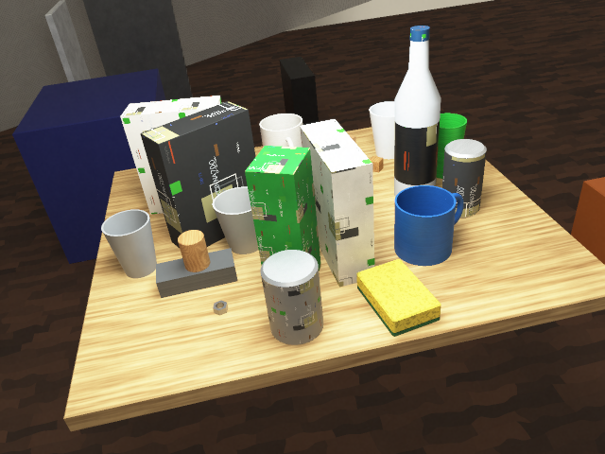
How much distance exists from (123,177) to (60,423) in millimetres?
900

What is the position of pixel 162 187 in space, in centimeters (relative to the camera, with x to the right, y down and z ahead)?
(-22.5, -6.3, 83.8)

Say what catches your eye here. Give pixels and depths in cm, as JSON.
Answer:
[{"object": "mug", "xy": [425, 231], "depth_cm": 77.1}, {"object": "cup", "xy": [238, 222], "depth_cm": 82.8}, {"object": "can", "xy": [465, 172], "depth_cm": 84.9}, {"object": "box", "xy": [198, 165], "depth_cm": 82.8}]

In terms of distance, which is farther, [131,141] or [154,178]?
[131,141]

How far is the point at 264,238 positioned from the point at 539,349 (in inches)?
50.23

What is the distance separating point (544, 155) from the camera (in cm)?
266.7

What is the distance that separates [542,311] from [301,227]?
1.141ft

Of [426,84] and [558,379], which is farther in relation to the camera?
[558,379]

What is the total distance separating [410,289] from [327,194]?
0.574ft

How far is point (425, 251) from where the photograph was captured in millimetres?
791

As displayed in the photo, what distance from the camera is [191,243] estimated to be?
0.770 metres

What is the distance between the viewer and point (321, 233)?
32.40 inches

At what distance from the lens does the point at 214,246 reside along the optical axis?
90.4cm

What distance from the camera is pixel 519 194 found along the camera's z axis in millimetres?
948

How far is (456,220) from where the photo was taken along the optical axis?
850mm

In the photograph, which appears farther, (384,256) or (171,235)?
(171,235)

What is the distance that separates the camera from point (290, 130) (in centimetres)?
102.2

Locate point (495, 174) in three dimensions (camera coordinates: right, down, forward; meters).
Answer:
(0.375, -0.102, 1.014)
